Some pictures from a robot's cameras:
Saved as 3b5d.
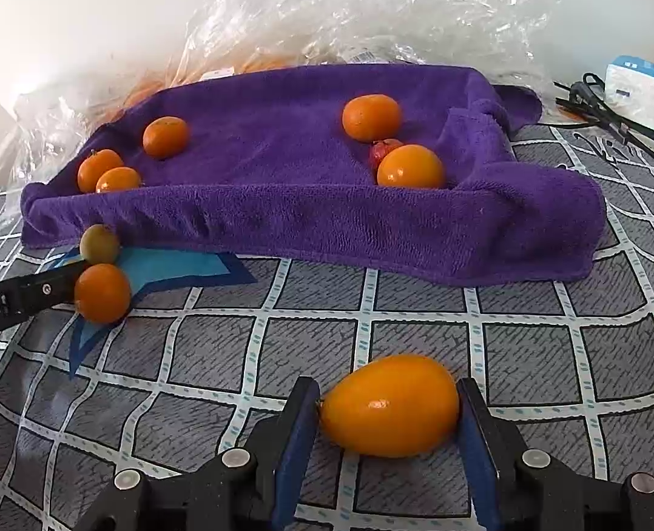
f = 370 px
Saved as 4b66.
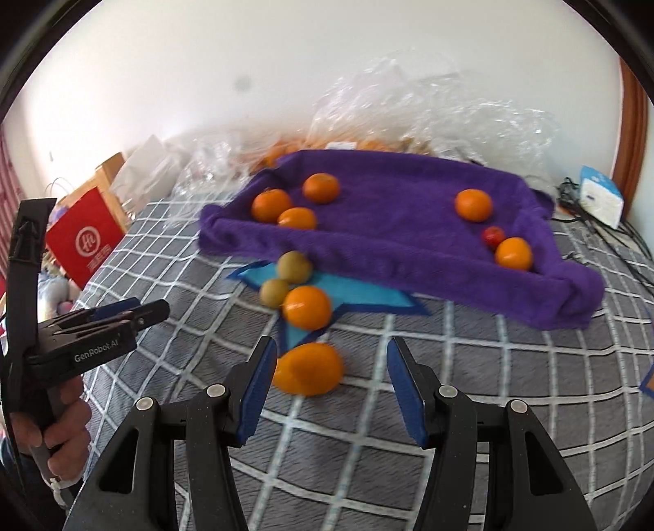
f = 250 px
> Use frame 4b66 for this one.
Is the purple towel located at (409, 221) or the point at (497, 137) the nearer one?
purple towel located at (409, 221)
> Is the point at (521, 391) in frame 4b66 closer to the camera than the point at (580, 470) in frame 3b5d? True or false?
False.
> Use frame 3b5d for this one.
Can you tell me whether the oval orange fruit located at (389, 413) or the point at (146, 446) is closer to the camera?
oval orange fruit located at (389, 413)
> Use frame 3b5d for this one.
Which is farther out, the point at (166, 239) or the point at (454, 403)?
point at (166, 239)
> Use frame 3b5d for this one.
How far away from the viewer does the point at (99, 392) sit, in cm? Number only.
14.2
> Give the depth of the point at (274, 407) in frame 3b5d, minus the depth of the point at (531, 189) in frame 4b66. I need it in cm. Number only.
-9.7
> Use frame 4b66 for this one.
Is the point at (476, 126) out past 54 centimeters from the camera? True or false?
False.
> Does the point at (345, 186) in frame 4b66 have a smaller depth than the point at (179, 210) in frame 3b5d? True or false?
False.
